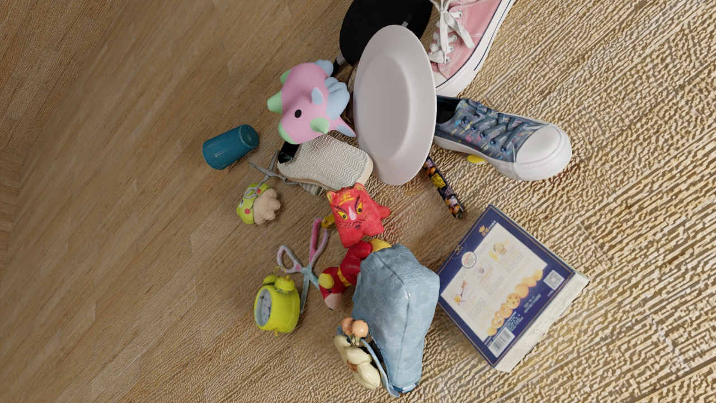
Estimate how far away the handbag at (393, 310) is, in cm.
65.9
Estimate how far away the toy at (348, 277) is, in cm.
78.7
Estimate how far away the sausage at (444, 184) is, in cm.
75.2
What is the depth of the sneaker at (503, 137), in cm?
67.5
